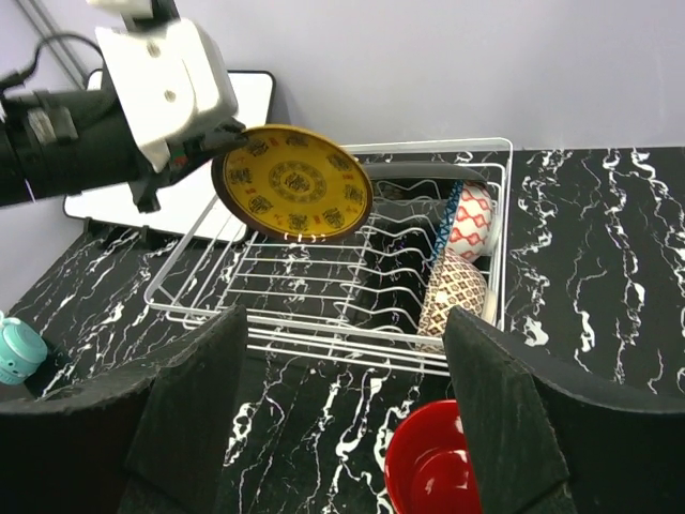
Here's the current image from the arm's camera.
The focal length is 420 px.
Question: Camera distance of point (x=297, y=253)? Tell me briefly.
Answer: Measured from the camera, point (x=297, y=253) is 65.1 centimeters away.

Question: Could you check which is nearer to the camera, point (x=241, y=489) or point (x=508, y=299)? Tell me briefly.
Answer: Of point (x=508, y=299) and point (x=241, y=489), the one nearer the lens is point (x=241, y=489).

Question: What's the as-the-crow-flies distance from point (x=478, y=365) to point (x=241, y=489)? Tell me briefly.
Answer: The estimated distance from point (x=241, y=489) to point (x=478, y=365) is 40.9 centimeters.

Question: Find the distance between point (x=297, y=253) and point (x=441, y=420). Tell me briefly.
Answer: Going straight from point (x=297, y=253) to point (x=441, y=420) covers 37.3 centimeters.

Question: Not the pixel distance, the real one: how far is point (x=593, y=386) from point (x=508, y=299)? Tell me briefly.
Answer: The straight-line distance between point (x=593, y=386) and point (x=508, y=299) is 45.5 centimeters.

